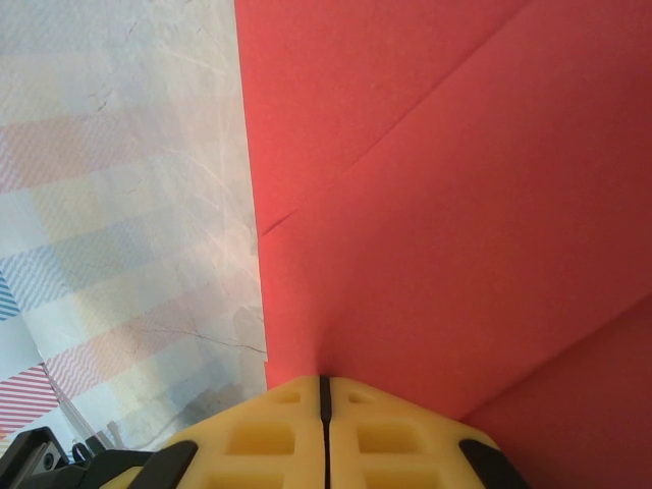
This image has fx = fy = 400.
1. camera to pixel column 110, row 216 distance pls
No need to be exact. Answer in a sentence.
Measured from the camera, pixel column 110, row 216 is 6 in away.
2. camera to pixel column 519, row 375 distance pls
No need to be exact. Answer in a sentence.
Measured from the camera, pixel column 519, row 375 is 2 in away.
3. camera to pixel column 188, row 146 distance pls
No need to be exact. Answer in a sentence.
Measured from the camera, pixel column 188, row 146 is 4 in away.
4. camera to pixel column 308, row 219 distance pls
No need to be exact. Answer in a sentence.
Measured from the camera, pixel column 308, row 219 is 3 in away.
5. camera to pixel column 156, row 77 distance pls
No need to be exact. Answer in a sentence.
Measured from the camera, pixel column 156, row 77 is 4 in away.
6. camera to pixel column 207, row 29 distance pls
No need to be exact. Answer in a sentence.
Measured from the camera, pixel column 207, row 29 is 3 in away.
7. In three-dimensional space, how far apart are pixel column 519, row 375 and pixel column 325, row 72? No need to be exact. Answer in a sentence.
Measured in 3D, the distance from pixel column 519, row 375 to pixel column 325, row 72 is 2 in.
